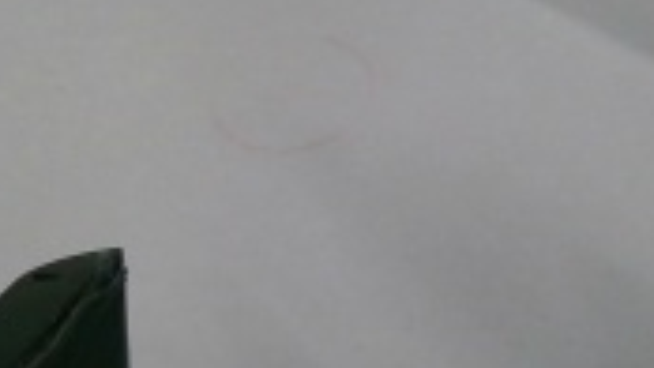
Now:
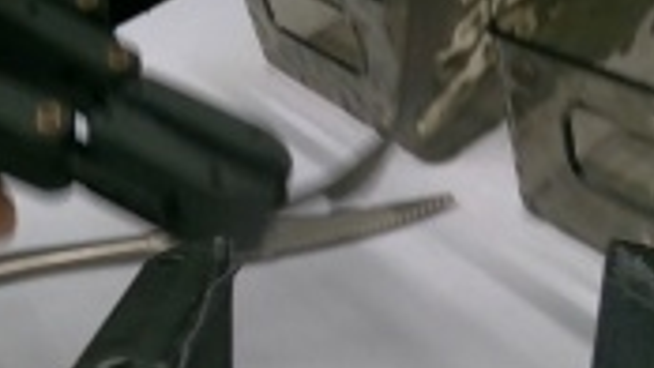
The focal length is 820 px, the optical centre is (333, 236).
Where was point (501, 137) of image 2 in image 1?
out of view
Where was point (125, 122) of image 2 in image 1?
moved
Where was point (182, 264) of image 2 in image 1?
on the gripper
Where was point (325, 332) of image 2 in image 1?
out of view
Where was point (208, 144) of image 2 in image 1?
moved
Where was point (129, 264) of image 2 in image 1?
out of view
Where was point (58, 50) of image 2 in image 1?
out of view
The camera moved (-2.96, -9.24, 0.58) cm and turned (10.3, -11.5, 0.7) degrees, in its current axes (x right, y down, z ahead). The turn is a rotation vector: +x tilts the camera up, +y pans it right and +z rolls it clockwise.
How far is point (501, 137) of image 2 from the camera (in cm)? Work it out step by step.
Match in image 1: out of view, so can't triangulate
Depth by eye ≈ 33.8 cm
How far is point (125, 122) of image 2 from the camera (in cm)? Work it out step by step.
Match in image 1: it moved, so can't triangulate
Depth by eye ≈ 16.9 cm
